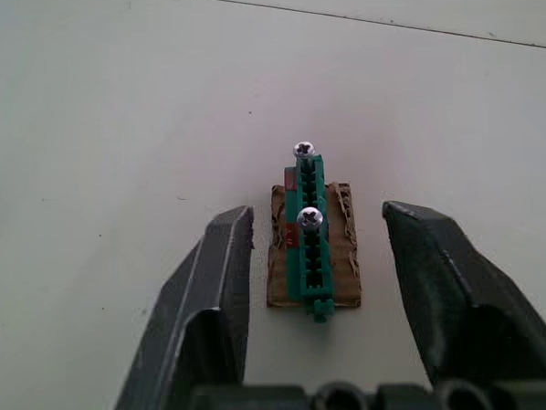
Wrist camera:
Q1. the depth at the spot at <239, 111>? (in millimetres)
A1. 134 millimeters

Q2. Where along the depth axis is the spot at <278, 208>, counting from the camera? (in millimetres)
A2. 107 millimeters

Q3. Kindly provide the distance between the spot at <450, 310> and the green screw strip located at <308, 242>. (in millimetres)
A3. 36 millimeters

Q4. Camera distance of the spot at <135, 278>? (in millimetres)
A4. 107 millimeters

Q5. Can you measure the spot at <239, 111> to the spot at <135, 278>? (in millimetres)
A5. 69 millimeters

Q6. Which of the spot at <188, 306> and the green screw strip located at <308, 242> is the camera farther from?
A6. The green screw strip located at <308, 242>

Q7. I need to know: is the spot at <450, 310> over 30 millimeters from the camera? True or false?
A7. True

